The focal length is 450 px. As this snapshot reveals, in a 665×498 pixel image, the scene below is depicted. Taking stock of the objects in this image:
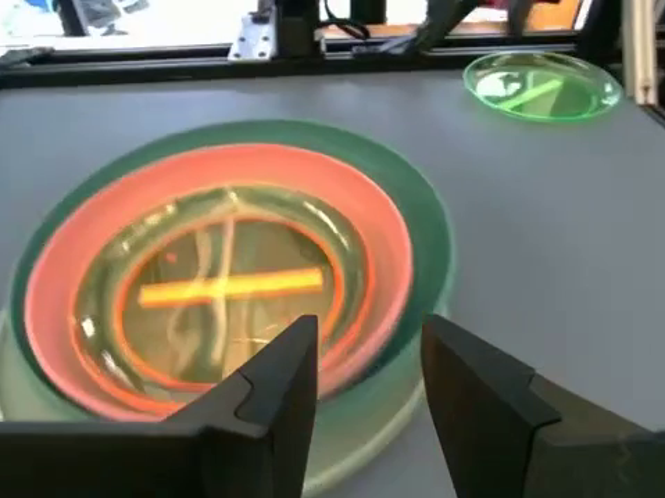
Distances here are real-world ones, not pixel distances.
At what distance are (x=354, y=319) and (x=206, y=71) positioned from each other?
0.43m

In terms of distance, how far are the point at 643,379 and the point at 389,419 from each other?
15.1cm

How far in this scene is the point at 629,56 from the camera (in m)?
0.51

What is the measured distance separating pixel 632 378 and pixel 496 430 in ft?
0.78

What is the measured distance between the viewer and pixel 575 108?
47.8 cm

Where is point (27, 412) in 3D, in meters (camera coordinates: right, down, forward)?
(-0.156, 0.084, 0.224)

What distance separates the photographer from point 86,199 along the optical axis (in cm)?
28.1

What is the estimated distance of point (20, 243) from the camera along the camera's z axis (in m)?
0.34

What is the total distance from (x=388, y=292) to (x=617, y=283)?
179 mm

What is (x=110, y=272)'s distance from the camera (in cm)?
24.9

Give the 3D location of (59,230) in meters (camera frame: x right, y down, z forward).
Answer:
(-0.156, -0.010, 0.253)

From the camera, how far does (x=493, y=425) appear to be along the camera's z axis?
0.07m

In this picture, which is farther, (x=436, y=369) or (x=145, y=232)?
(x=145, y=232)

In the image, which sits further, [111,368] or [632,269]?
[632,269]

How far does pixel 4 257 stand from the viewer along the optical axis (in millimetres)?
328

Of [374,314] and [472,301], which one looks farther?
[472,301]

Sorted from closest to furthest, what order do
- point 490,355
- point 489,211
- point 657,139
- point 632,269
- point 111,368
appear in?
point 490,355 → point 111,368 → point 632,269 → point 489,211 → point 657,139

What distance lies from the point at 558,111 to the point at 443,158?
0.16 metres

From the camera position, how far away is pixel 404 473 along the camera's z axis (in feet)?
0.71

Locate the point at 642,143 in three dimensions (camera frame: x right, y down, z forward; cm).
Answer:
(29.5, -10.1, 43.0)

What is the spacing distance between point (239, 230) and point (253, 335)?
0.238 ft

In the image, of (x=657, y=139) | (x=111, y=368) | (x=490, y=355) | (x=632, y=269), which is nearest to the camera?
(x=490, y=355)

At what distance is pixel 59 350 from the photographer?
0.21 meters
